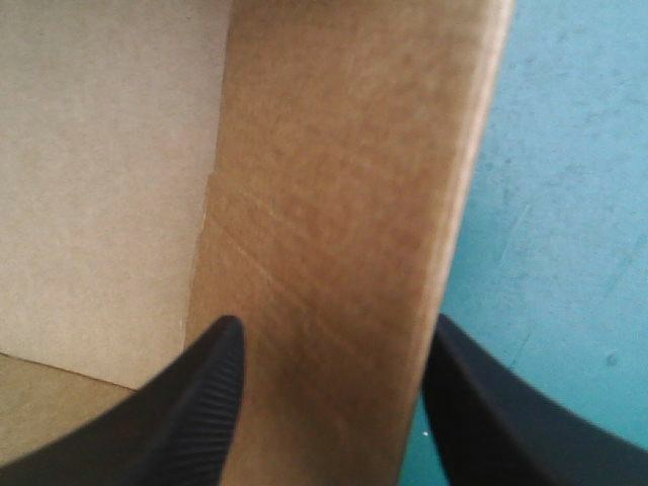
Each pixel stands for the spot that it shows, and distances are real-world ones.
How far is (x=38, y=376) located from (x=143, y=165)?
0.350 ft

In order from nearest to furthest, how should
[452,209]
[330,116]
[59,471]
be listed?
[59,471], [452,209], [330,116]

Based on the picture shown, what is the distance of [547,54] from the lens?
0.18 m

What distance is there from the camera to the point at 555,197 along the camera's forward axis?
0.19m

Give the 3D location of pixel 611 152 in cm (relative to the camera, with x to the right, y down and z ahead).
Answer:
(10.4, -2.4, 18.2)

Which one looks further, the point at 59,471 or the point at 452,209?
the point at 452,209

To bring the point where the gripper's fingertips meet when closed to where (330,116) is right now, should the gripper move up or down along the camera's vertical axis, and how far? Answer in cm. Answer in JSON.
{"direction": "up", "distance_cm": 5.5}

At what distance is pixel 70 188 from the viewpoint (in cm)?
21.7

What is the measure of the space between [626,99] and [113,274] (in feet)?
0.70

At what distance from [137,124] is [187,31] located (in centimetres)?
4.3

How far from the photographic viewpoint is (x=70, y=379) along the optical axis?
0.747 feet

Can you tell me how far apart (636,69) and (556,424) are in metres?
0.15

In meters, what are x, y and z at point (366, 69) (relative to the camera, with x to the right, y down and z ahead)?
(0.008, -0.029, 0.098)

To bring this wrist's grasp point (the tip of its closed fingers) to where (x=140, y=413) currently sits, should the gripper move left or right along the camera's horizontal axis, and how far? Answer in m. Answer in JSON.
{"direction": "left", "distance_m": 0.030}

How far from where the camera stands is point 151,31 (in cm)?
20.0

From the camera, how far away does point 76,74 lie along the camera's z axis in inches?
8.19

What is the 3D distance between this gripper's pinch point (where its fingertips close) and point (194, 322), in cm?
10.2

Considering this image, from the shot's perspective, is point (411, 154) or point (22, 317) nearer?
point (411, 154)

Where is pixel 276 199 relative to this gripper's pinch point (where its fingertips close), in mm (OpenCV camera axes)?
(-14, -38, 17)

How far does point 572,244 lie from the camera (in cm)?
18.9

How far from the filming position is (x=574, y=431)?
0.07 m

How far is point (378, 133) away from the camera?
9.8 centimetres

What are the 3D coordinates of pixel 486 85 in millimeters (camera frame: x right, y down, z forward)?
(25, -21, 78)

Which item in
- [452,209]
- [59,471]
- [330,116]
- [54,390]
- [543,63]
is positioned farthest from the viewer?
[54,390]

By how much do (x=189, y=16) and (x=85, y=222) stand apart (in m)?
0.10

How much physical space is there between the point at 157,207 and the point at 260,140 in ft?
0.26

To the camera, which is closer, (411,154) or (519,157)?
(411,154)
